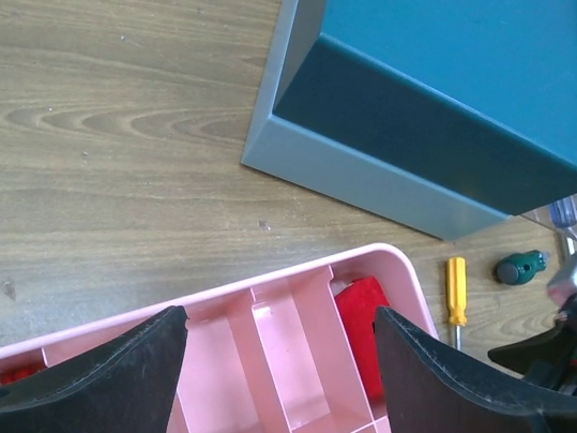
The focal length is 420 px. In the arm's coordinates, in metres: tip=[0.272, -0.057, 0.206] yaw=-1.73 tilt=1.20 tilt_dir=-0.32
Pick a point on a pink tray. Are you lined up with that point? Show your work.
Pink tray: at (272, 401)
Where the gripper would land, going straight down: (191, 353)
Offset right in the picture ~ 0.049 m
Offset up in the picture ~ -0.034 m
Picture right, in the arm's axes = (cos(yaw), sin(yaw)) = (cos(-1.73), sin(-1.73)) = (-0.159, -0.987)
Picture up, in the arm's axes = (-sin(yaw), cos(yaw)) = (0.987, -0.159)
Move = offset right * picture right + offset up * picture up = 0.049 * (-0.159, -0.987) + (-0.034) * (0.987, -0.159) = (-0.041, -0.043) m
Goal = tip + move = (0.272, -0.057) + (-0.041, -0.043) = (0.231, -0.100) m
Distance to move = sqrt((-0.041)**2 + (-0.043)**2) = 0.059 m
Lined up (within 0.02 m)? 0.059 >= 0.02, so no
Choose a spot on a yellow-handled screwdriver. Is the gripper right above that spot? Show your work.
Yellow-handled screwdriver: at (457, 263)
Where the gripper would land, going straight down: (191, 353)
Offset right in the picture ~ 0.253 m
Offset up in the picture ~ 0.093 m
Picture right, in the arm's axes = (cos(yaw), sin(yaw)) = (cos(-1.73), sin(-1.73)) = (-0.159, -0.987)
Picture up, in the arm's axes = (-sin(yaw), cos(yaw)) = (0.987, -0.159)
Move = offset right * picture right + offset up * picture up = 0.253 * (-0.159, -0.987) + 0.093 * (0.987, -0.159) = (0.052, -0.264) m
Goal = tip + move = (0.272, -0.057) + (0.052, -0.264) = (0.324, -0.321) m
Distance to move = sqrt(0.052**2 + (-0.264)**2) = 0.269 m
Lined up (within 0.02 m)? 0.269 >= 0.02, so no
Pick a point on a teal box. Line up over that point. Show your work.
Teal box: at (443, 117)
Where the gripper would land, going straight down: (191, 353)
Offset right in the picture ~ 0.124 m
Offset up in the picture ~ 0.139 m
Picture right, in the arm's axes = (cos(yaw), sin(yaw)) = (cos(-1.73), sin(-1.73)) = (-0.159, -0.987)
Picture up, in the arm's axes = (-sin(yaw), cos(yaw)) = (0.987, -0.159)
Move = offset right * picture right + offset up * picture up = 0.124 * (-0.159, -0.987) + 0.139 * (0.987, -0.159) = (0.117, -0.144) m
Goal = tip + move = (0.272, -0.057) + (0.117, -0.144) = (0.389, -0.201) m
Distance to move = sqrt(0.117**2 + (-0.144)**2) = 0.186 m
Lined up before the move (within 0.02 m)? 0.186 >= 0.02, so no
